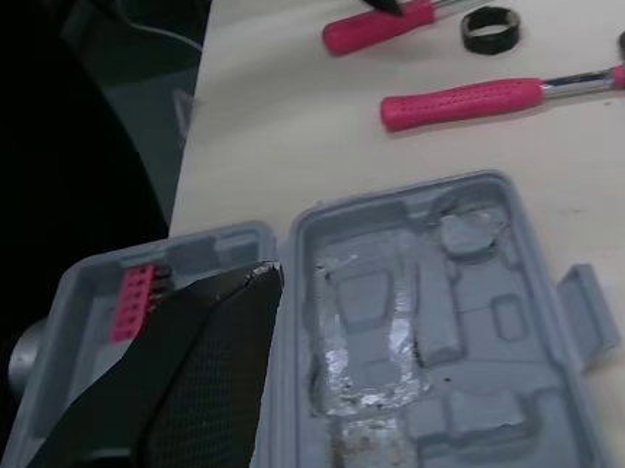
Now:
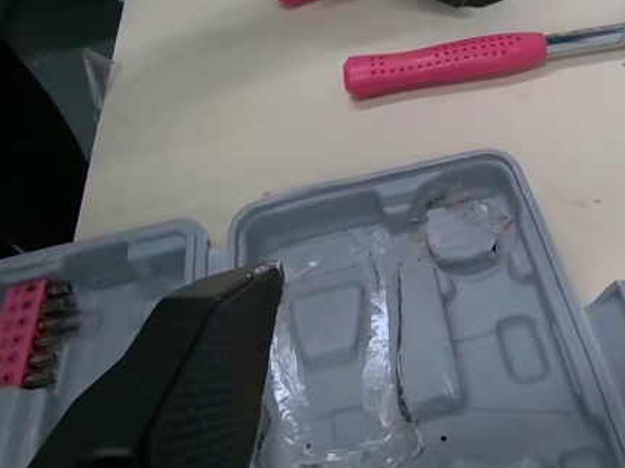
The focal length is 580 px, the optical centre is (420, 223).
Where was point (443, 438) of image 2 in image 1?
[446, 379]
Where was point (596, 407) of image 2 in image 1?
[560, 358]
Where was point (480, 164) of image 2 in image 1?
[483, 181]
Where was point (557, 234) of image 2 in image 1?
[543, 236]
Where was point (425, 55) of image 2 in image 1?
[445, 96]
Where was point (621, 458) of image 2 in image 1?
[576, 393]
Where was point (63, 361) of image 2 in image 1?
hidden
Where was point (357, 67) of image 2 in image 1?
[390, 105]
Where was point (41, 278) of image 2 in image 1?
[150, 264]
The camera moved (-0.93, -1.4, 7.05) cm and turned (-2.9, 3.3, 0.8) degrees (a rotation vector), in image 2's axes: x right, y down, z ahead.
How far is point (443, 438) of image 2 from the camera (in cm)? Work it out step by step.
Match in image 1: (446, 379)
Lens distortion: small
Corrected for the turn = (446, 379) rotated by (2.9, -3.3, -0.8) degrees = (414, 348)
Disparity in y = 348 - 438 = -90 px
Pixels from centre = 348 - 223 = 125 px
Depth = (focal length × move down - pixels from centre × move ahead) / disparity = (580 × (-1.4) - 125 × 7.05) / (-90) = (-812 - 881.25) / (-90) = -1693.25 / (-90) = 18.8 cm
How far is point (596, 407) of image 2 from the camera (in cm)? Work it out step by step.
Match in image 1: (560, 358)
Lens distortion: small
Corrected for the turn = (560, 358) rotated by (2.9, -3.3, -0.8) degrees = (525, 324)
Disparity in y = 324 - 407 = -83 px
Pixels from centre = 324 - 223 = 101 px
Depth = (focal length × move down - pixels from centre × move ahead) / disparity = (580 × (-1.4) - 101 × 7.05) / (-83) = (-812 - 712.05) / (-83) = -1524.05 / (-83) = 18.4 cm
